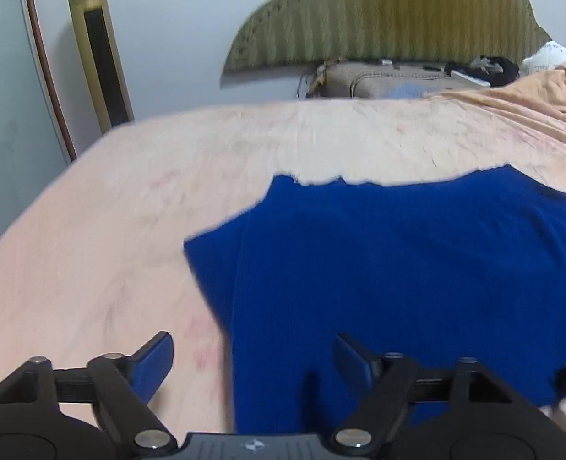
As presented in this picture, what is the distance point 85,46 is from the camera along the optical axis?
2.925 feet

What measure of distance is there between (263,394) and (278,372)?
0.015 meters

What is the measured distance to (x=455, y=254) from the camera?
0.786 feet

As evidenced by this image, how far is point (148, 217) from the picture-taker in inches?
13.11

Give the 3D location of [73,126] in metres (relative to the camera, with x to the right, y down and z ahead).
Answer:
(-0.904, -0.476, 1.256)

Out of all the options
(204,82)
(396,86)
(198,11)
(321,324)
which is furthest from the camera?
(204,82)

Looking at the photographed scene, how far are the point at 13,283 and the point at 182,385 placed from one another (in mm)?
226

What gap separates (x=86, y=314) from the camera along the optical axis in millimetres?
226

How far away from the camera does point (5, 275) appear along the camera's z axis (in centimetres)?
27.0

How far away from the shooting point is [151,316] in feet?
0.734

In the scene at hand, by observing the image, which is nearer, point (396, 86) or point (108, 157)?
point (108, 157)

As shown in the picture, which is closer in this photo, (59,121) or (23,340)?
(23,340)

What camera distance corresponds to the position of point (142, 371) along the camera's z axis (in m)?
0.101

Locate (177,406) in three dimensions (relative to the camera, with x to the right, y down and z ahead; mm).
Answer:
(-58, 98, 167)

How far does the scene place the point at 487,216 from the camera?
0.928 feet

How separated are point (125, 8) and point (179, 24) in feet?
0.794

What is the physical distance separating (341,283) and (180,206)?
0.663 ft
